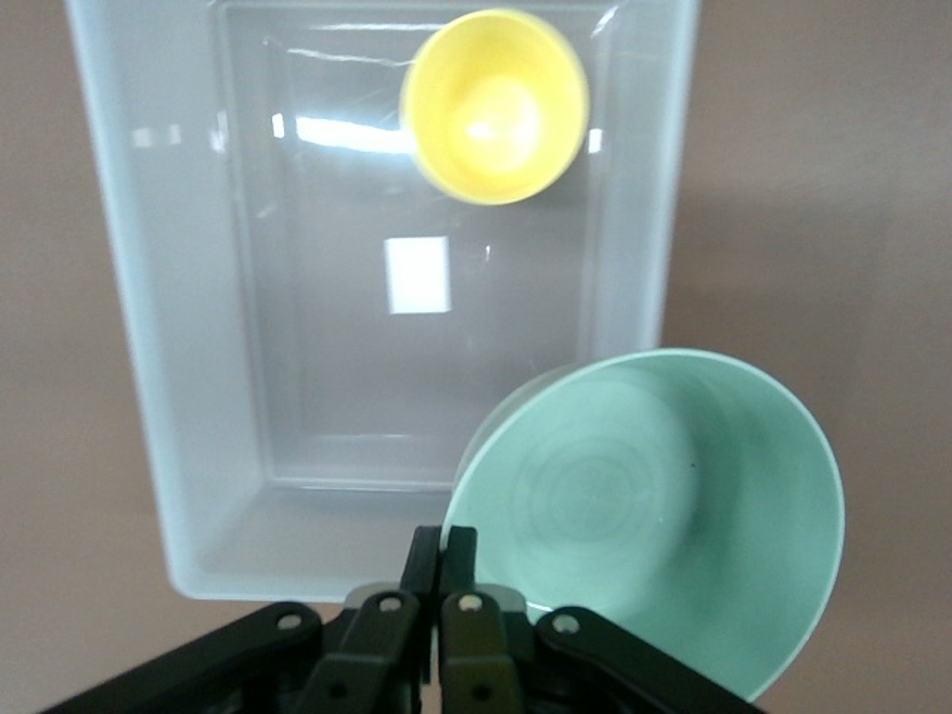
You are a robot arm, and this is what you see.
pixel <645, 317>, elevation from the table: 94 millimetres.
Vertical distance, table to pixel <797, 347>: 0 millimetres.
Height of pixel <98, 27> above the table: 92 millimetres.
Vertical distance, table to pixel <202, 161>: 17 millimetres.
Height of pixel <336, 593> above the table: 97 millimetres.
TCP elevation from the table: 212 millimetres.
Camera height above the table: 349 millimetres.
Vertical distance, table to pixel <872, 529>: 0 millimetres.
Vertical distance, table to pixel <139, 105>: 73 millimetres.
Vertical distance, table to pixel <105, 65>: 92 millimetres.
